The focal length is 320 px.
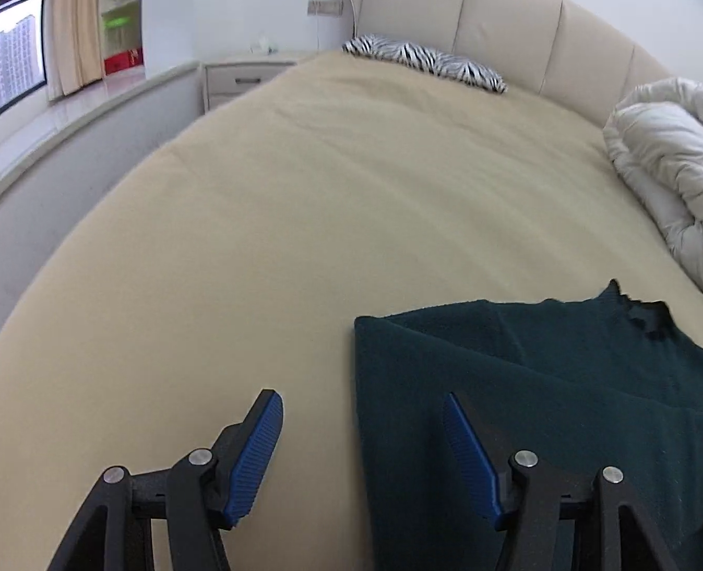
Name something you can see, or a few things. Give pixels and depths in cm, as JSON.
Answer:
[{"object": "bed", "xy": [309, 210], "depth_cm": 23.9}]

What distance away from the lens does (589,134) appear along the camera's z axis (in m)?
0.818

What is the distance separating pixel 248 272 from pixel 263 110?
1.074 feet

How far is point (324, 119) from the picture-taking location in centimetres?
38.6

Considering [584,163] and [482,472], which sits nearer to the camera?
[482,472]

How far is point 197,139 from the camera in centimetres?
32.1

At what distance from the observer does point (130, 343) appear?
14.6cm

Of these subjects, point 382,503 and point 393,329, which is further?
point 393,329

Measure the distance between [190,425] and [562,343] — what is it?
0.712 ft

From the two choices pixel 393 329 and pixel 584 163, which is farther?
pixel 584 163

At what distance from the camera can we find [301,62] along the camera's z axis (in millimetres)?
723

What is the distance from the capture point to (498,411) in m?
0.134

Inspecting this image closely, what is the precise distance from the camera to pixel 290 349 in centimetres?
15.9

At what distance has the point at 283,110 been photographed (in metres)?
0.401

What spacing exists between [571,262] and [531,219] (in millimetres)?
62

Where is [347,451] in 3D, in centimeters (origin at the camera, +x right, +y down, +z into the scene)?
(-0.2, 7.3, 12.8)

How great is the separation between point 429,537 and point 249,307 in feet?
0.480

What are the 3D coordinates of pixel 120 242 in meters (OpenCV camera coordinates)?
(-0.175, -0.036, 0.197)
